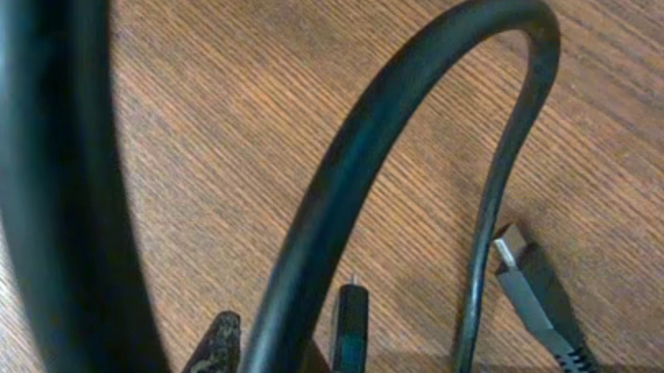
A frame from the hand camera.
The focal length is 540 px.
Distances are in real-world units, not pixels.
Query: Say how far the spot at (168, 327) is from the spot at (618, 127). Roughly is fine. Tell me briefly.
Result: Close to 17 cm.
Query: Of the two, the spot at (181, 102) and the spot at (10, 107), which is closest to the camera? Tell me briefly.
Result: The spot at (10, 107), by the look of it.
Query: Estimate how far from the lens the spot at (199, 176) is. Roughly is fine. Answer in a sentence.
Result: The spot at (199, 176) sits about 19 cm away.
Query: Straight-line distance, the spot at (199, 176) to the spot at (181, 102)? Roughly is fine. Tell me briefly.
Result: 3 cm or so.
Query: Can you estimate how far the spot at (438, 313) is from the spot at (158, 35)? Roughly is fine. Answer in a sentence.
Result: I get 14 cm.
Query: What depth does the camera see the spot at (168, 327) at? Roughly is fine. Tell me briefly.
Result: Depth: 19 cm.
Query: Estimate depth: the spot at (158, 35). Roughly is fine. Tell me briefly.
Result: Roughly 19 cm.
